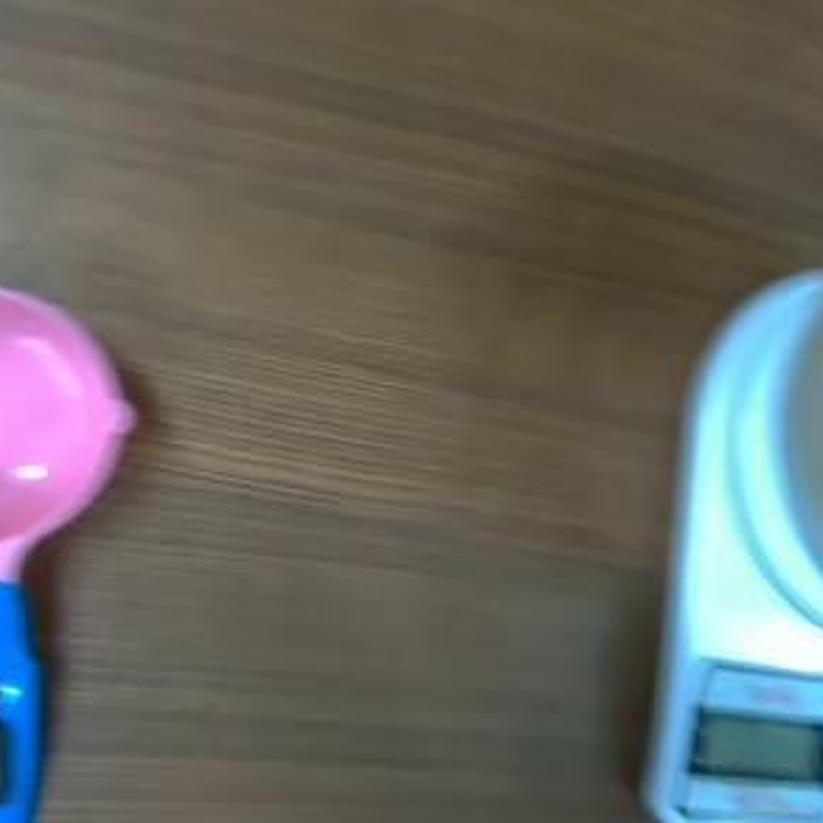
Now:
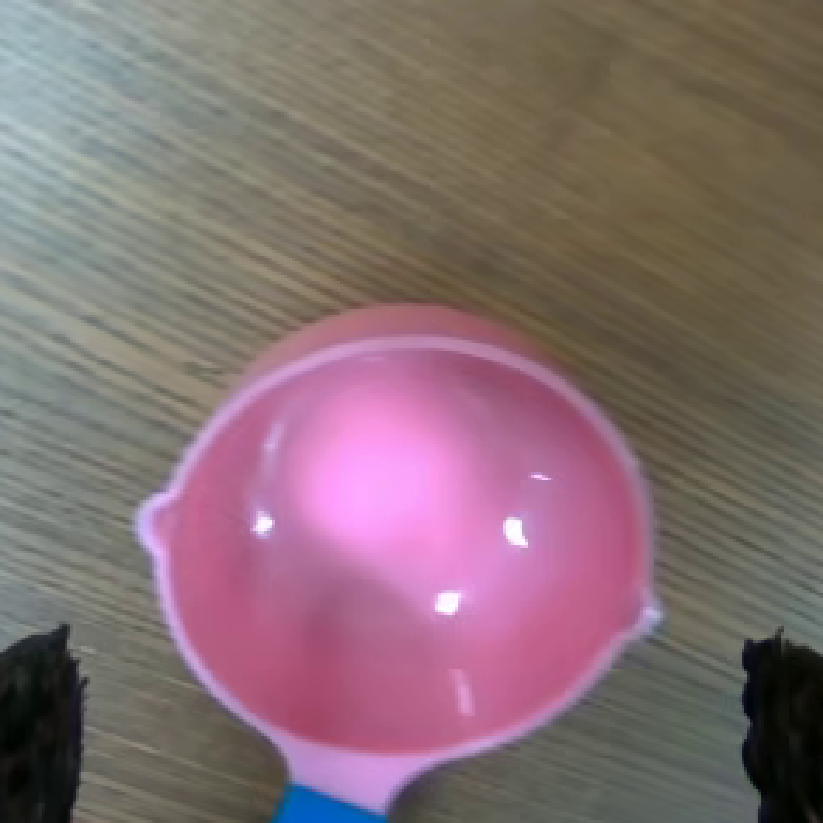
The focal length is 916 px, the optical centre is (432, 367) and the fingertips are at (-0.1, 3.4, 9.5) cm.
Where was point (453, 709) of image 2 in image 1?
[34, 507]
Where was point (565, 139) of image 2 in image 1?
[50, 206]
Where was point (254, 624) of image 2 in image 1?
out of view
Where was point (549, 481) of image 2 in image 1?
[41, 353]
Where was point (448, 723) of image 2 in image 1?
[32, 514]
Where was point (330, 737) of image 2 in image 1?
out of view
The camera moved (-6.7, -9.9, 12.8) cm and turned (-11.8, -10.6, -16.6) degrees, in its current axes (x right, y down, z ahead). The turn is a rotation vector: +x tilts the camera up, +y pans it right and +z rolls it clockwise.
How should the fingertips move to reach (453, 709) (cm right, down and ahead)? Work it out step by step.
Match in image 1: (34, 507)
Lens distortion: small
Without the rotation = (34, 507) rotated by (11.8, 10.6, 16.6) degrees = (225, 228)
Parallax in y = 228 − 709 = -481 px
Pixels from centre = 228 − 367 = -139 px
Depth = (focal length × move down − pixels from centre × move ahead) / parallax = (916 × (-9.9) − (-139) × 12.8) / (-481) = (-9068.4 − (-1779.2)) / (-481) = -7289.2 / (-481) = 15.2 cm
Right of the camera = (x − centre x) × depth / focal length = (453 − 432) × 15.2 / 916 = 0.3 cm
Down from the camera = (y − centre y) × depth / focal length = (709 − 367) × 15.2 / 916 = 5.7 cm
Offset = (right, down, depth) − fingertips = (0.3, 5.7, 15.2) − (-0.1, 3.4, 9.5) = (0.4, 2.3, 5.7) cm
Between the fingers? no
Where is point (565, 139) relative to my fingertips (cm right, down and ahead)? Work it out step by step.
Match in image 1: (50, 206)
Lens distortion: small
Without the rotation = (50, 206) rotated by (11.8, 10.6, 16.6) degrees = (305, -65)
Parallax in x = 305 − 565 = -260 px
Pixels from centre = 305 − 432 = -127 px
Depth = (focal length × move right − pixels from centre × move ahead) / parallax = (916 × (-6.7) − (-127) × 12.8) / (-260) = (-6137.2 − (-1625.6)) / (-260) = -4511.6 / (-260) = 17.4 cm
Right of the camera = (x − centre x) × depth / focal length = (565 − 432) × 17.4 / 916 = 2.5 cm
Down from the camera = (y − centre y) × depth / focal length = (139 − 367) × 17.4 / 916 = -4.3 cm
Offset = (right, down, depth) − fingertips = (2.5, -4.3, 17.4) − (-0.1, 3.4, 9.5) = (2.6, -7.7, 7.9) cm
Between the fingers? no
